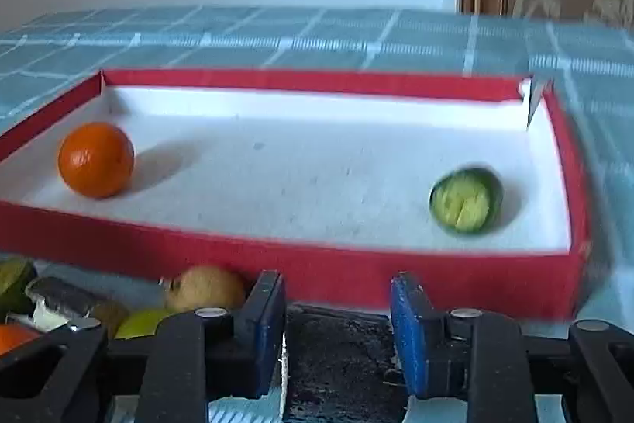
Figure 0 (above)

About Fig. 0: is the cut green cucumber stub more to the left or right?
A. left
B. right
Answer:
B. right
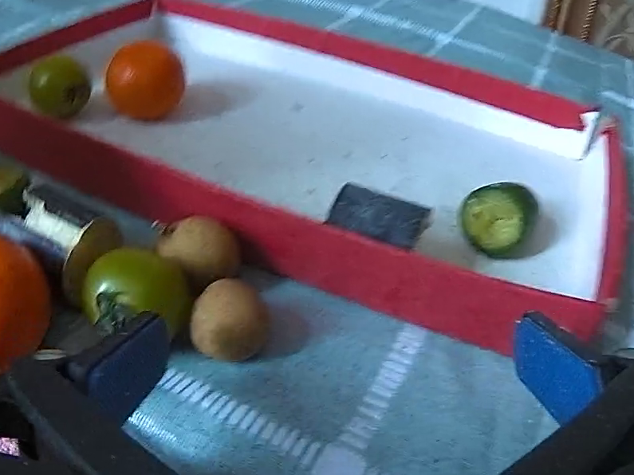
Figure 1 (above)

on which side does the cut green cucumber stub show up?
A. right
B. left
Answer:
A. right
